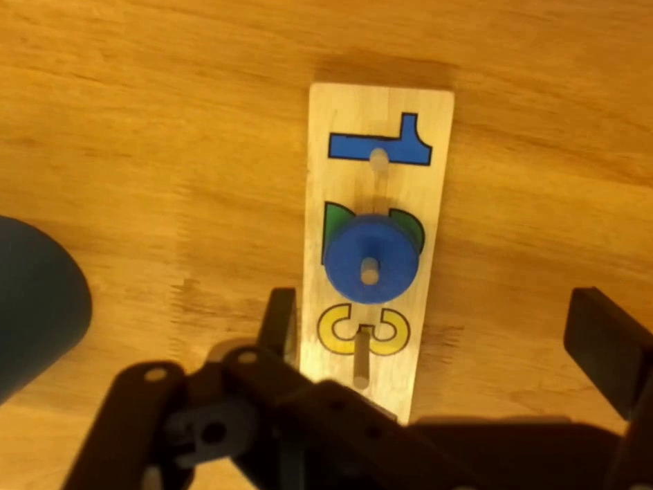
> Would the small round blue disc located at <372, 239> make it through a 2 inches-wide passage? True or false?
true
